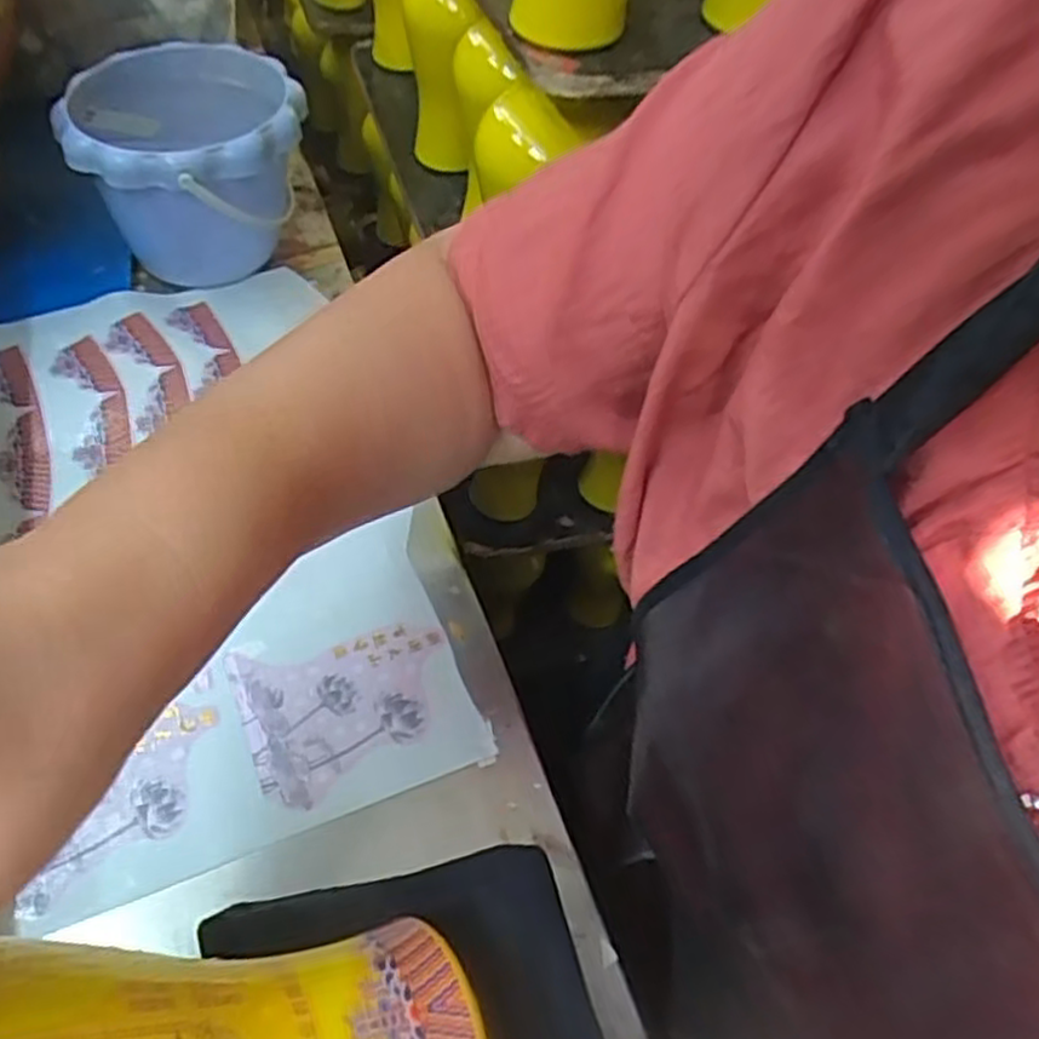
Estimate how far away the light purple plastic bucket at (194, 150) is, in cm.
58.9
